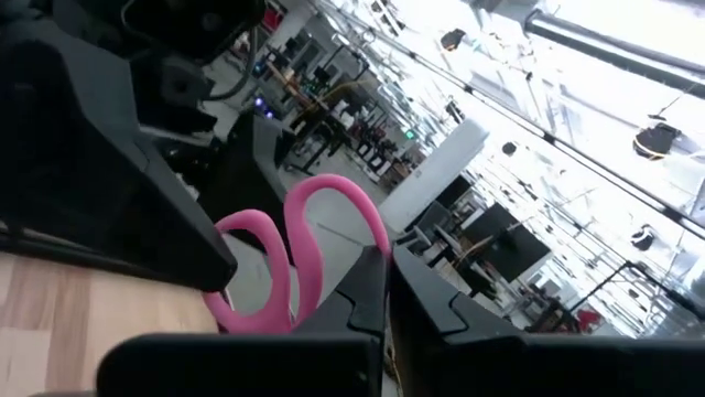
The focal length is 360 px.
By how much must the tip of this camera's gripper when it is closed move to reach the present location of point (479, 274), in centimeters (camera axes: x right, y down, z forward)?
(104.8, 59.6, 287.0)

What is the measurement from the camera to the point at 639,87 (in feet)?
9.65

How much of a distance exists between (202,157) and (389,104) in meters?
5.24

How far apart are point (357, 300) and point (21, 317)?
488 millimetres

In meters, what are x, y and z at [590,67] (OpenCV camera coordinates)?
(2.136, -1.185, 3.183)

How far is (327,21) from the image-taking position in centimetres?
515.5

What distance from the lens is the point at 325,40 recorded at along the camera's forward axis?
517.4 cm

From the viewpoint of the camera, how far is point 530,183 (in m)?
4.51

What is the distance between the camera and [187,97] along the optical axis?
0.536 feet

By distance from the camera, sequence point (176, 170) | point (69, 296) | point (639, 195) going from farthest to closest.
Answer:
point (639, 195)
point (69, 296)
point (176, 170)

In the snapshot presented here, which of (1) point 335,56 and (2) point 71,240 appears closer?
(2) point 71,240

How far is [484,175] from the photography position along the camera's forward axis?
15.580 feet

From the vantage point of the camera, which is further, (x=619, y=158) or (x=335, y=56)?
(x=335, y=56)

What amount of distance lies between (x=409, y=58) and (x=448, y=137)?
4.209ft

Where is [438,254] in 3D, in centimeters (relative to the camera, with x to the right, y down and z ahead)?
(85.8, 53.6, 356.3)

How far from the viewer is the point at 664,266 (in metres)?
3.87

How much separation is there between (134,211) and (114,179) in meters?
0.01

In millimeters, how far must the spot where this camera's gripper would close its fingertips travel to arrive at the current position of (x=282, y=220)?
60

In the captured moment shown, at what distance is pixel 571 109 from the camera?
3839 millimetres

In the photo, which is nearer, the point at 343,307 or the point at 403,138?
the point at 343,307

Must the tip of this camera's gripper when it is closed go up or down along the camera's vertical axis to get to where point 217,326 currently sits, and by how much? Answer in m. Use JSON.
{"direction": "down", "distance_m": 0.188}

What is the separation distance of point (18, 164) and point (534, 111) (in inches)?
195.19

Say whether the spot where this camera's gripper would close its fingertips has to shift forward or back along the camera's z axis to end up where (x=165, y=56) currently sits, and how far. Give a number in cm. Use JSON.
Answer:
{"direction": "forward", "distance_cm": 4.6}

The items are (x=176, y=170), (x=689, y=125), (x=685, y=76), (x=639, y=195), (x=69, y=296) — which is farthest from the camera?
(x=639, y=195)

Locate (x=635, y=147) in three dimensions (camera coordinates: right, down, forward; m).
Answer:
(2.799, -0.524, 3.519)

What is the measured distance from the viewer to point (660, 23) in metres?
2.54

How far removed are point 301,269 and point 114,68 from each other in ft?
0.27
